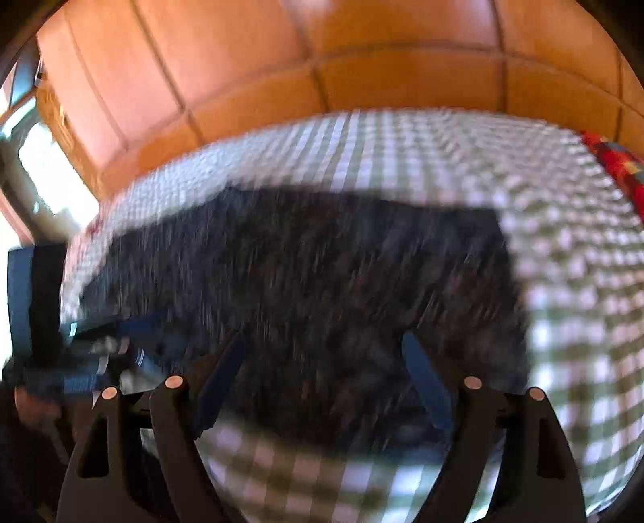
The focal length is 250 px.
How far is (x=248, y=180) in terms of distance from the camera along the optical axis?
33.2 cm

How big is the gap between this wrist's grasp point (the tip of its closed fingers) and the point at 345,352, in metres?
0.023

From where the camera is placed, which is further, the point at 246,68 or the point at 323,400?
the point at 246,68

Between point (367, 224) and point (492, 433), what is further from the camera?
point (367, 224)

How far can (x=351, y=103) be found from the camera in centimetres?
44.3

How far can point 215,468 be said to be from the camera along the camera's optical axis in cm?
11.4

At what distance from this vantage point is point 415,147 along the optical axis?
0.279 metres

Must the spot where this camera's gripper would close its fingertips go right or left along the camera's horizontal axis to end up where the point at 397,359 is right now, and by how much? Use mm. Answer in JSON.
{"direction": "right", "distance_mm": 42}

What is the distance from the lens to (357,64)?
36.7cm

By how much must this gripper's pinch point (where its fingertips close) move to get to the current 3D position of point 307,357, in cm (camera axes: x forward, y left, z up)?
(1.8, 1.0, -1.8)

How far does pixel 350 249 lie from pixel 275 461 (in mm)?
156

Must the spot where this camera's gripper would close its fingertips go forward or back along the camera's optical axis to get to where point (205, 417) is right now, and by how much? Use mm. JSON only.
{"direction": "back", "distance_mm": 66}

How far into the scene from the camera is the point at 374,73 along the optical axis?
37.5cm

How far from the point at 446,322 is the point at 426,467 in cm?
8.6

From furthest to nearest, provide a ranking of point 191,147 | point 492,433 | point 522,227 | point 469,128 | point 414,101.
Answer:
point 191,147, point 414,101, point 469,128, point 522,227, point 492,433

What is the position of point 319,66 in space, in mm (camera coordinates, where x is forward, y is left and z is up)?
(386, 3, 420)

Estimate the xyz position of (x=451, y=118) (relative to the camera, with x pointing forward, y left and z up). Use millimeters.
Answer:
(323, -222, 258)

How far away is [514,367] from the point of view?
0.328 feet

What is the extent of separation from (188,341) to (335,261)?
136 millimetres

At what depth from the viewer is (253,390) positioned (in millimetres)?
142

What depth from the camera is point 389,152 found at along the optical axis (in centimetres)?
28.4

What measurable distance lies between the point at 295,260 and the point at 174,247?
179 millimetres

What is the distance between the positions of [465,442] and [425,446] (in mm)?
73

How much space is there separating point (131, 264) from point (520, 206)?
1.587ft

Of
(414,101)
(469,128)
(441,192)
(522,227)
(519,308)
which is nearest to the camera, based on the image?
(519,308)

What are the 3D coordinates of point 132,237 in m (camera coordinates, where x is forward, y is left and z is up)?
(0.338, 0.329, 0.055)

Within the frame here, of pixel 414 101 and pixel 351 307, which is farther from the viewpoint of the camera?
pixel 414 101
